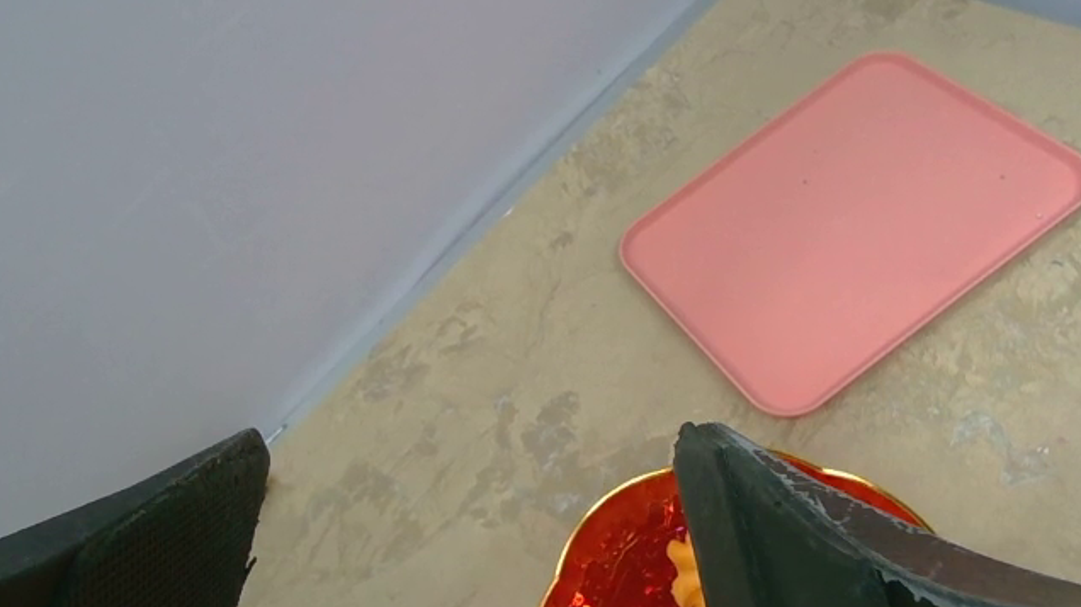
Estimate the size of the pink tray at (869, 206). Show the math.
Physical size ≈ 30.9 cm
Edge pixels: (694, 339), (998, 107)
Apparent size = √((998 - 694)² + (339 - 107)²) = 382 px
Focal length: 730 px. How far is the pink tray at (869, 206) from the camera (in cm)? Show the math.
Distance = focal length × physical size / apparent size = 730 × 30.9 / 382 = 59.0 cm
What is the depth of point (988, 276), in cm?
52.5
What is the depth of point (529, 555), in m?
0.541
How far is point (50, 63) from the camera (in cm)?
43.8
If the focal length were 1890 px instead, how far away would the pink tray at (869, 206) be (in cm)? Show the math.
Distance = focal length × physical size / apparent size = 1890 × 30.9 / 382 = 152.9 cm
